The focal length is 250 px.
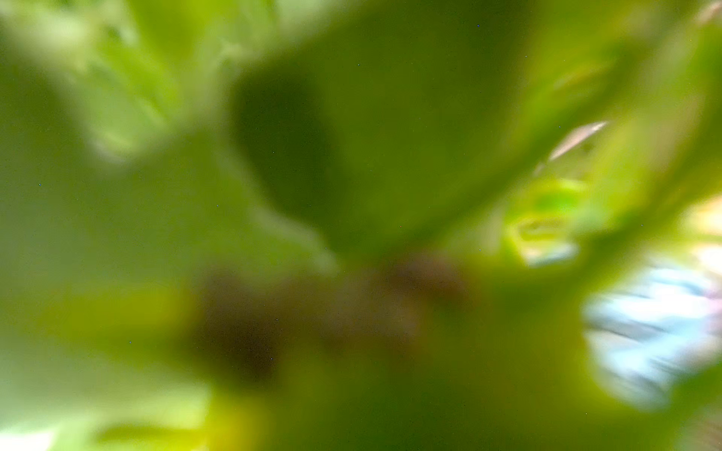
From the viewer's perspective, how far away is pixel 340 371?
0.270 feet
